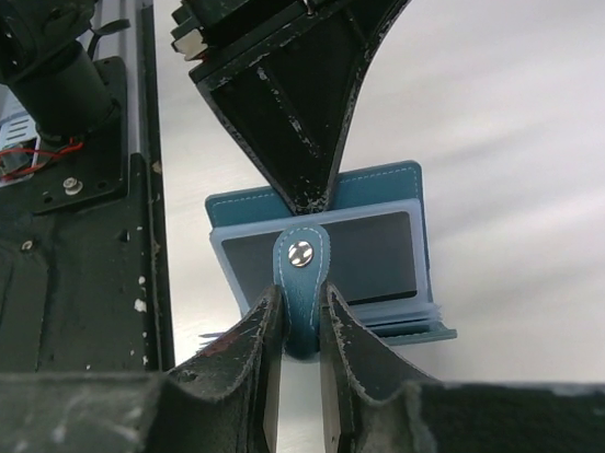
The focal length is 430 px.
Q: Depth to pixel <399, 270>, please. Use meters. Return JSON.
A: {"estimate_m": 0.169}
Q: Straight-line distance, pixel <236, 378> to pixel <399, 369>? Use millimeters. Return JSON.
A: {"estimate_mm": 30}
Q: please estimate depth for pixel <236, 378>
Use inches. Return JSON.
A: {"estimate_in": 2.9}
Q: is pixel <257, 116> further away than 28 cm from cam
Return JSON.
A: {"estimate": false}
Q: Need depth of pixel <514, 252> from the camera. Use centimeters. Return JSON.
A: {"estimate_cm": 24.9}
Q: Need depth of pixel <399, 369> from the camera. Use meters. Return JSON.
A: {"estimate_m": 0.079}
